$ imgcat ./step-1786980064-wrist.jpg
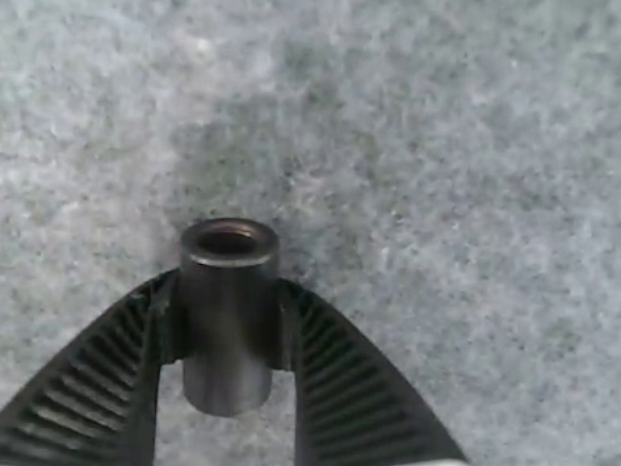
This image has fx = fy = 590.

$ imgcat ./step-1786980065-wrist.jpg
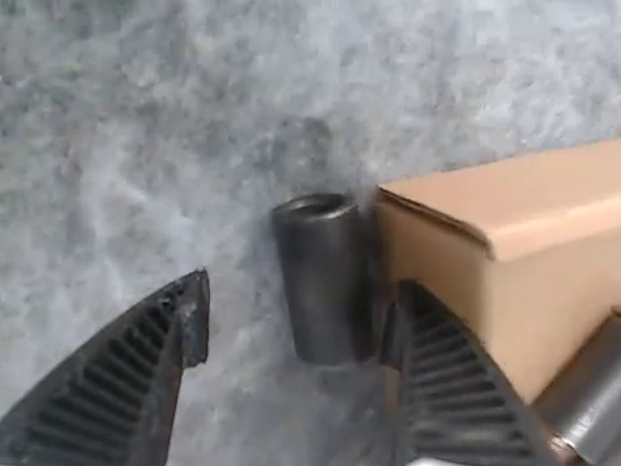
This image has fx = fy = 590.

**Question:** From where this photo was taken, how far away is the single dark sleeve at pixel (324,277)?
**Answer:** 5.0 inches

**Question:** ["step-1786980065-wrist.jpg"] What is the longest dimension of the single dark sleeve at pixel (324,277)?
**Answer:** 1.5 inches

